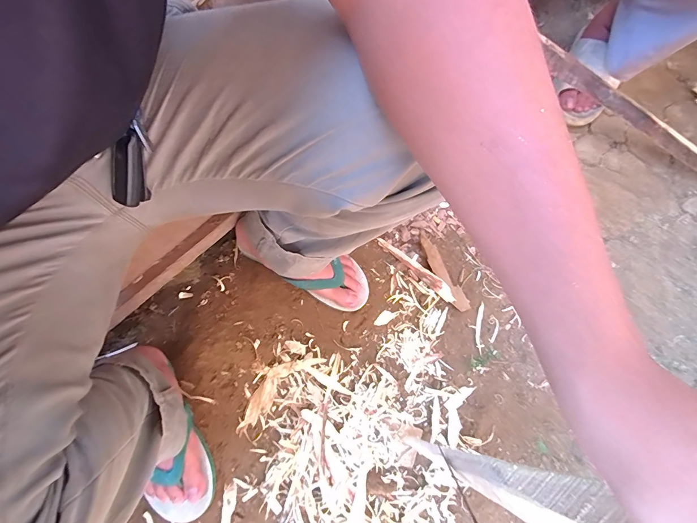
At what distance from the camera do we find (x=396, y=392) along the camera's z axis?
598 millimetres

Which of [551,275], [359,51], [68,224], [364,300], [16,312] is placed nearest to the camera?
[551,275]

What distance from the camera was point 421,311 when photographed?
0.667 metres

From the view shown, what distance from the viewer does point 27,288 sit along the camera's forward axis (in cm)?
29.2

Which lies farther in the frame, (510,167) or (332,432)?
(332,432)

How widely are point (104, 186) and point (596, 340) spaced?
0.416 m

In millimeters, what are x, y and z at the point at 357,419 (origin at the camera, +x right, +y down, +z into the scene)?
(15, 254, 577)

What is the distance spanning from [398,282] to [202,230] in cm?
36.1

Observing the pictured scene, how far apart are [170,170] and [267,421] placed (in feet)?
1.324

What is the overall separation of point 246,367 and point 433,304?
349mm

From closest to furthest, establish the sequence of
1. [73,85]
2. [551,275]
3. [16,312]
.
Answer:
1. [551,275]
2. [73,85]
3. [16,312]

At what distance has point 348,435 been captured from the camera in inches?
22.25

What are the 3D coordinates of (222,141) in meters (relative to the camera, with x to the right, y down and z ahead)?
(-0.112, -0.106, 0.318)

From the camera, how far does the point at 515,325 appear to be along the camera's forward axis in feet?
2.224

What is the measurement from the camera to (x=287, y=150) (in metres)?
0.295

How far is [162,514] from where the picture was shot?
1.671 ft

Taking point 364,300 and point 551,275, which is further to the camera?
point 364,300

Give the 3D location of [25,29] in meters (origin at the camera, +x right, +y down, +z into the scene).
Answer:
(-0.140, -0.101, 0.156)

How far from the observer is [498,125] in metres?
0.169

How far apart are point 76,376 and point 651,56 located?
0.909m

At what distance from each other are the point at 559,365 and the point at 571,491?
0.385ft

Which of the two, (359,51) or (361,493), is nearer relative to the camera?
(359,51)

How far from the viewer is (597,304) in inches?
5.82
